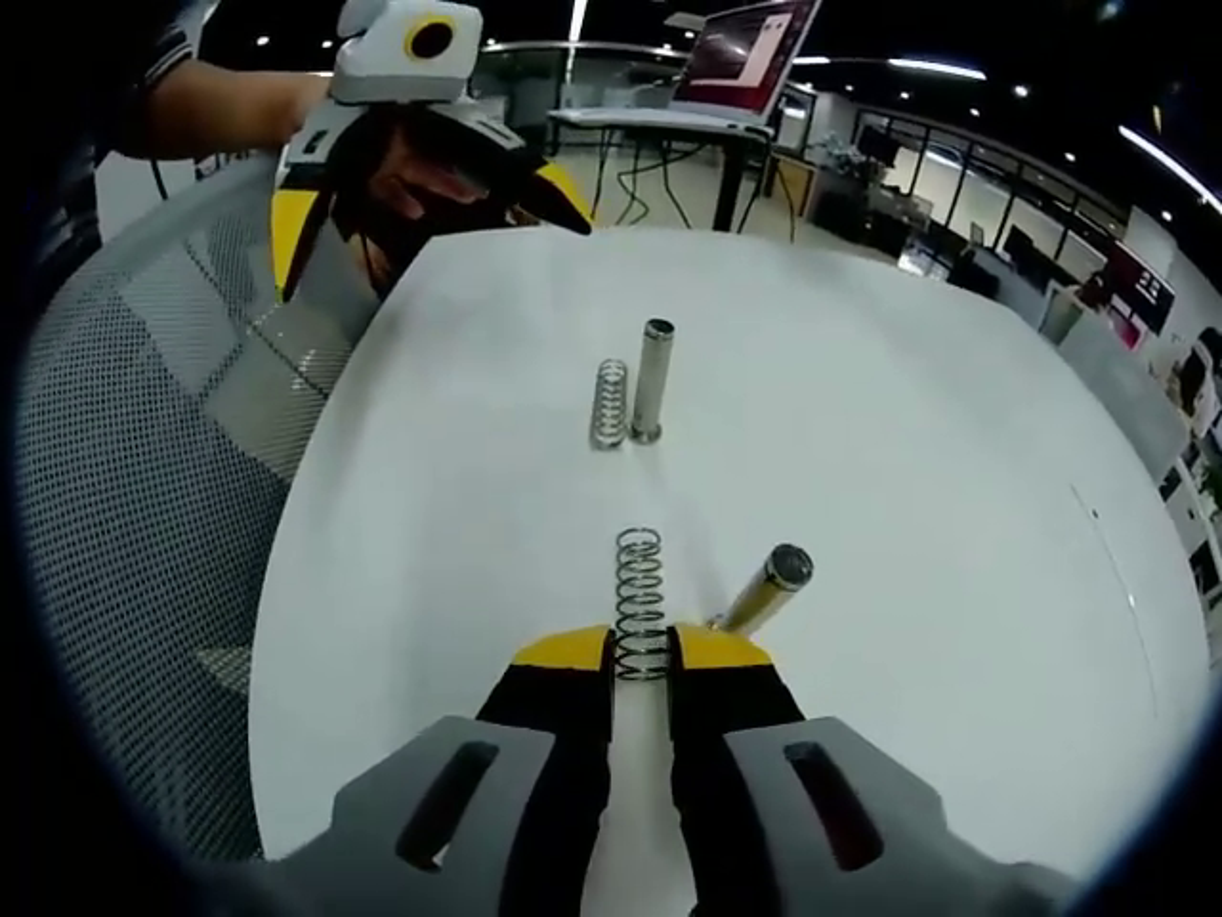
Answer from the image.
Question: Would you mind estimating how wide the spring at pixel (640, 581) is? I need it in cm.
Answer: 1.7

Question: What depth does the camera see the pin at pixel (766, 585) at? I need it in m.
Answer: 0.089

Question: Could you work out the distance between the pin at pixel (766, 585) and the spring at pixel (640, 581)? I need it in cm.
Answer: 5.9

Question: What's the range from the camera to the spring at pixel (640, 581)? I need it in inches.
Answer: 5.5

